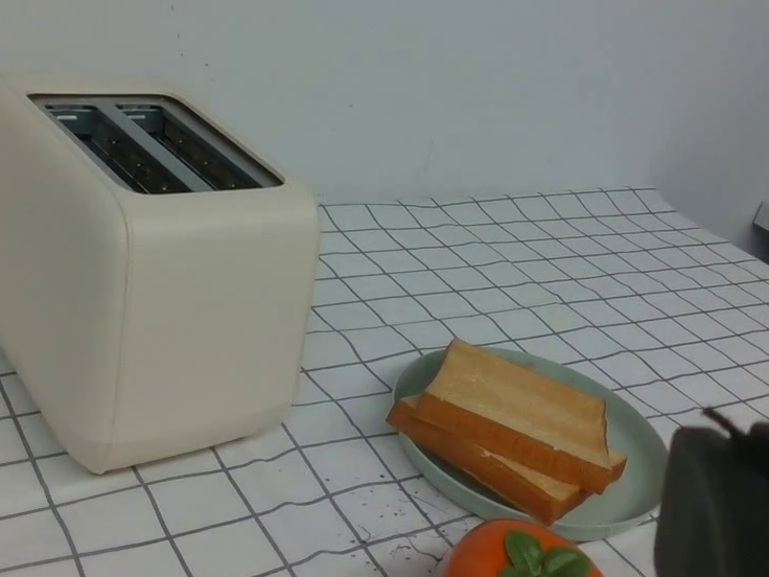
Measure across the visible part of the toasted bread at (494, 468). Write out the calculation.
Physical span ≈ 12.0 cm
Edges: (389, 411), (570, 509)
Apparent span = √((570 - 389)² + (509 - 411)²) = 206 px
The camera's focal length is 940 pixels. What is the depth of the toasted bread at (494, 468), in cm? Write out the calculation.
Distance from the camera = focal length × physical span / apparent span = 940 × 12.0 / 206 = 54.8 cm
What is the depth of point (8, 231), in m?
0.54
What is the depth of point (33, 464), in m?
0.52
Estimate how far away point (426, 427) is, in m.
0.56
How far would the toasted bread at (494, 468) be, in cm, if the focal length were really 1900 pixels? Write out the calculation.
Distance from the camera = focal length × physical span / apparent span = 1900 × 12.0 / 206 = 110.7 cm
